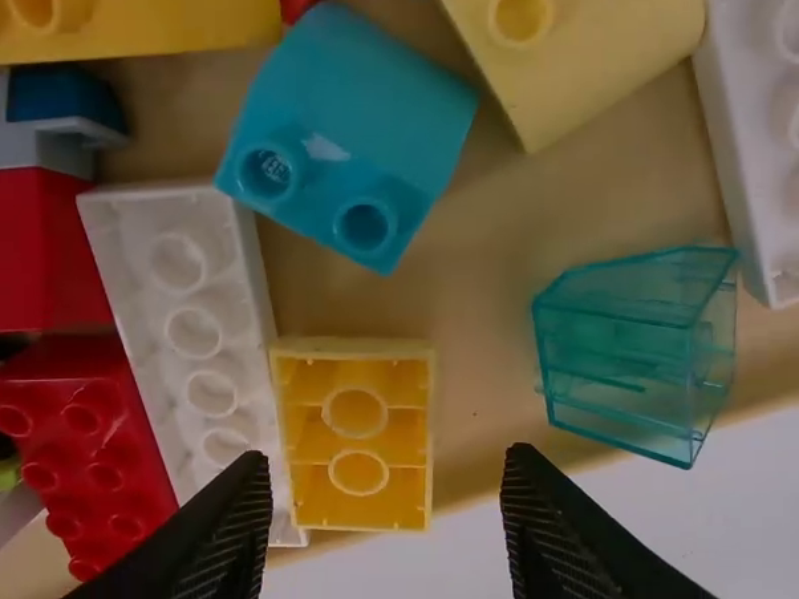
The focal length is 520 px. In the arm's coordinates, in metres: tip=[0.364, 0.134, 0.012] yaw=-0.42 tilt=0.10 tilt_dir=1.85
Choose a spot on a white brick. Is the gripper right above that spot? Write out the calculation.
White brick: at (195, 326)
Where the gripper would land: (393, 419)
Error right in the image ~ -0.043 m
Error up in the image ~ 0.019 m
Image right, in the arm's axes = (cos(yaw), sin(yaw)) = (cos(-0.42), sin(-0.42)) = (0.913, -0.408)
Image up, in the arm's axes = (-sin(yaw), cos(yaw)) = (0.408, 0.913)
Move = error right * image right + error up * image up = -0.043 * (0.913, -0.408) + 0.019 * (0.408, 0.913) = (-0.032, 0.035) m
Goal = tip + move = (0.364, 0.134) + (-0.032, 0.035) = (0.332, 0.169) m
Length of the move = sqrt((-0.032)**2 + 0.035**2) = 0.047 m
Lined up (within 0.02 m)? 0.047 >= 0.02, so no
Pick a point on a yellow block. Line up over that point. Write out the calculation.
Yellow block: at (355, 436)
Where the gripper would land: (393, 419)
Error right in the image ~ -0.008 m
Error up in the image ~ -0.004 m
Image right, in the arm's axes = (cos(yaw), sin(yaw)) = (cos(-0.42), sin(-0.42)) = (0.913, -0.408)
Image up, in the arm's axes = (-sin(yaw), cos(yaw)) = (0.408, 0.913)
Move = error right * image right + error up * image up = -0.008 * (0.913, -0.408) + (-0.004) * (0.408, 0.913) = (-0.009, 0.000) m
Goal = tip + move = (0.364, 0.134) + (-0.009, 0.000) = (0.355, 0.134) m
Length of the move = sqrt((-0.009)**2 + 0.000**2) = 0.009 m
Lined up before moving (within 0.02 m)? 0.009 < 0.02, so yes
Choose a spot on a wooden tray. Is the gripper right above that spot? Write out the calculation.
Wooden tray: at (479, 351)
Where the gripper would land: (393, 419)
Error right in the image ~ 0.019 m
Error up in the image ~ 0.009 m
Image right, in the arm's axes = (cos(yaw), sin(yaw)) = (cos(-0.42), sin(-0.42)) = (0.913, -0.408)
Image up, in the arm's axes = (-sin(yaw), cos(yaw)) = (0.408, 0.913)
Move = error right * image right + error up * image up = 0.019 * (0.913, -0.408) + 0.009 * (0.408, 0.913) = (0.021, 0.000) m
Goal = tip + move = (0.364, 0.134) + (0.021, 0.000) = (0.385, 0.134) m
Length of the move = sqrt(0.021**2 + 0.000**2) = 0.021 m
Lined up (within 0.02 m)? 0.021 >= 0.02, so no
